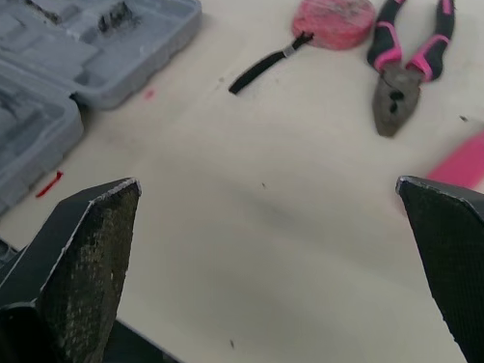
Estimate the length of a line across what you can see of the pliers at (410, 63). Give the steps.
Real span ≈ 5.1 cm
Endpoints: (367, 53), (442, 72)
Span in the image = √((442 − 367)² + (72 − 53)²) = 77 px
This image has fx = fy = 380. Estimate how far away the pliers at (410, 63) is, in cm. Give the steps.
Depth = focal length × real span / span in the image = 380 × 5.1 / 77 = 25.2 cm
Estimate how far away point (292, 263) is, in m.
0.187
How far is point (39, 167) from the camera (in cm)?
21.3
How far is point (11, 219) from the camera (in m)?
0.203
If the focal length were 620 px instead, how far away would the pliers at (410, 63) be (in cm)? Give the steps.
Depth = focal length × real span / span in the image = 620 × 5.1 / 77 = 41.1 cm
